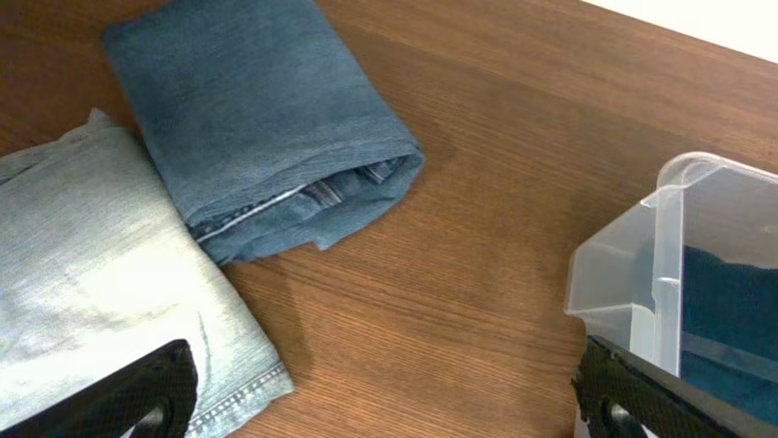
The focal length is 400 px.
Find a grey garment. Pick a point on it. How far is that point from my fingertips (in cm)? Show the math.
Where the fingertips would meet: at (386, 360), depth ≈ 9.5 cm
Grey garment: at (282, 146), depth ≈ 29.4 cm
Forward = object depth − fingertip depth = 29.4 − 9.5 = 19.9 cm
Right of the fingertips ≈ -8.0 cm
Down from the fingertips ≈ -8.9 cm
Straight-line distance = √(forward² + right² + down²) = √(19.9² + (-8.0)² + (-8.9)²) = 23.2 cm
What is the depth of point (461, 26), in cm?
43.5
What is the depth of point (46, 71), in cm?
36.3
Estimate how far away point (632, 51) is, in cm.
44.8
